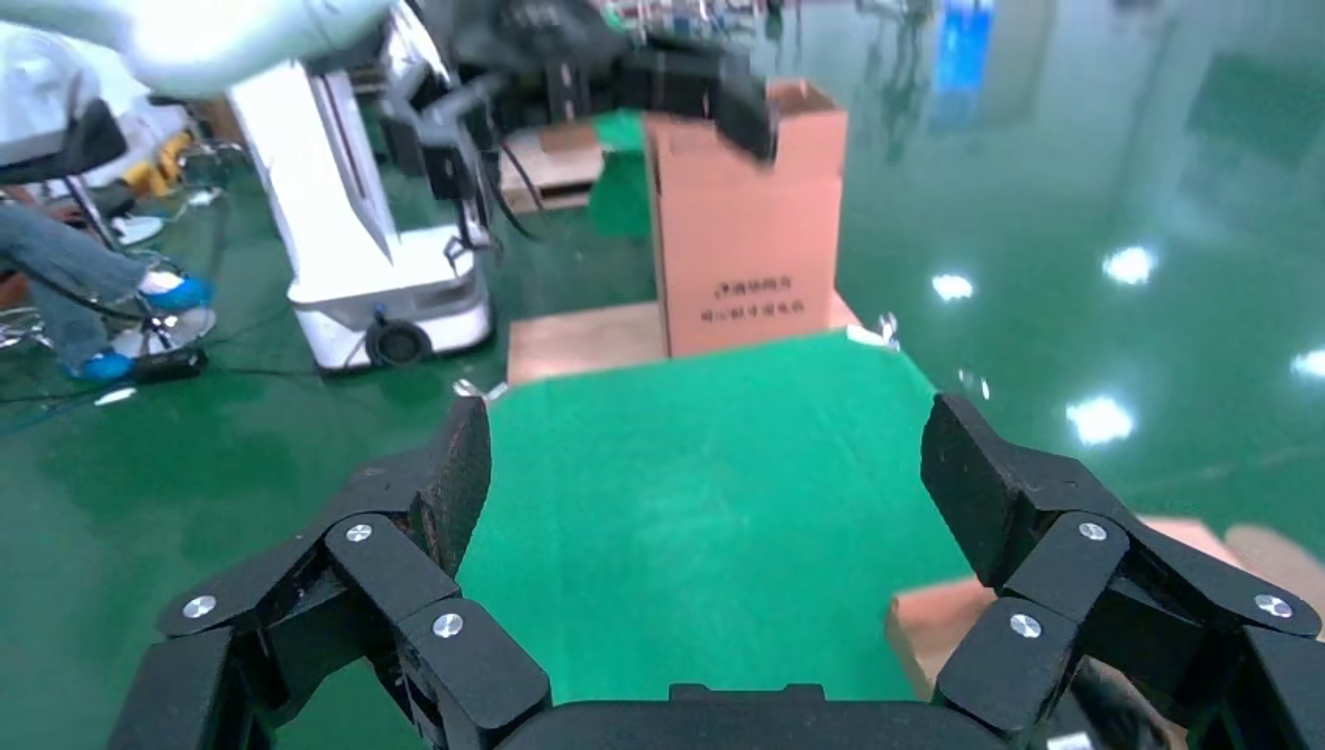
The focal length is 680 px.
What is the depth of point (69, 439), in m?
1.965
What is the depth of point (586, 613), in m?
0.617
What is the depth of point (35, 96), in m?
2.154
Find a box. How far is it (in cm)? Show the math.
Position in the image: (742, 214)
Endpoints: (653, 227), (838, 207)
Span in pixels = sqrt((838 - 653)^2 + (227 - 207)^2) = 186 px
Real span: about 35.8 cm
Distance from the camera = focal length * real span / span in pixels = 680 * 35.8 / 186 = 130.9 cm
